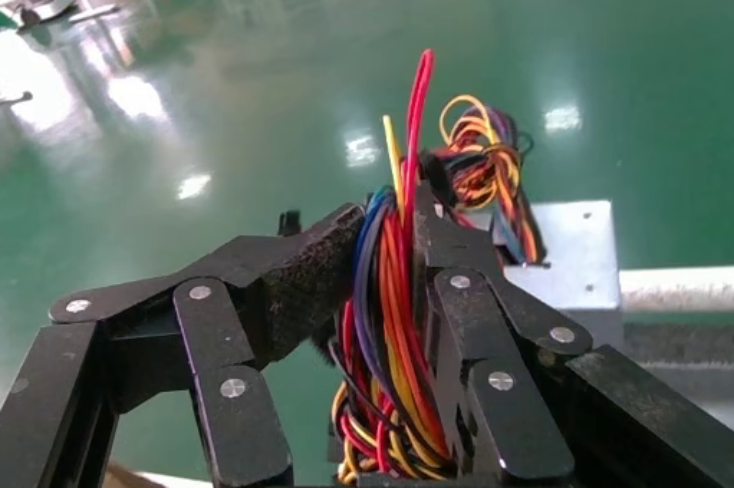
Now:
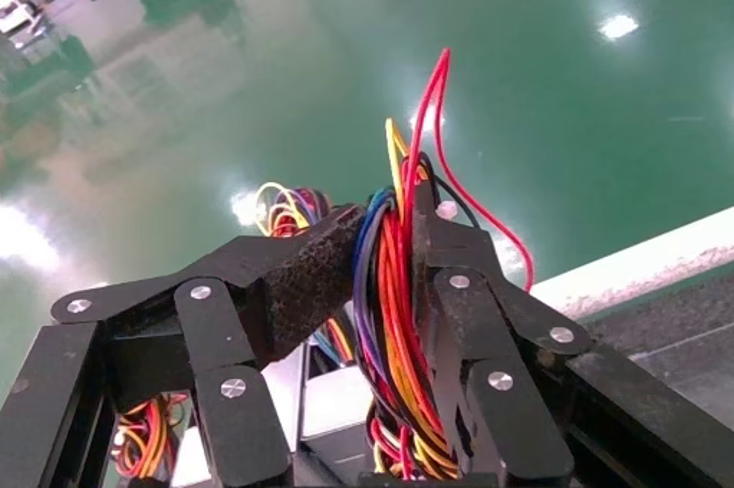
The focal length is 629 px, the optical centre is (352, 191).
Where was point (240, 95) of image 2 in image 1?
[396, 36]
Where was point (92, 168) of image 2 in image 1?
[232, 65]
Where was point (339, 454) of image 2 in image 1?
hidden
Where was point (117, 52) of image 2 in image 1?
out of view
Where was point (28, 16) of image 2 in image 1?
out of view
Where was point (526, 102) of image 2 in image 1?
[685, 126]
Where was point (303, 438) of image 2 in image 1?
hidden
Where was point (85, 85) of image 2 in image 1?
out of view
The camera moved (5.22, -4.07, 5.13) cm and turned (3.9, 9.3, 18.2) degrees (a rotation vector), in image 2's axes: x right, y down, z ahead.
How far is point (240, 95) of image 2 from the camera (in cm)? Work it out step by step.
Match in image 1: (396, 36)
Lens distortion: small
With the camera's turn undone = (396, 36) rotated by (-3.9, -9.3, -18.2) degrees = (252, 89)
Parallax in x = 252 − 240 = 12 px
Pixels from centre = 252 − 352 = -100 px
Depth = (focal length × move right − pixels from centre × move ahead) / parallax = (629 × 5.22 − (-100) × 5.13) / 12 = (3283.38 − (-513)) / 12 = 3796.38 / 12 = 316.4 cm
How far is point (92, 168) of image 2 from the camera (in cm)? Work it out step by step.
Match in image 1: (232, 65)
Lens distortion: small
With the camera's turn undone = (232, 65) rotated by (-3.9, -9.3, -18.2) degrees = (96, 165)
Parallax in x = 96 − 92 = 4 px, too small to triangulate
Estimated depth ≈ 329.7 cm
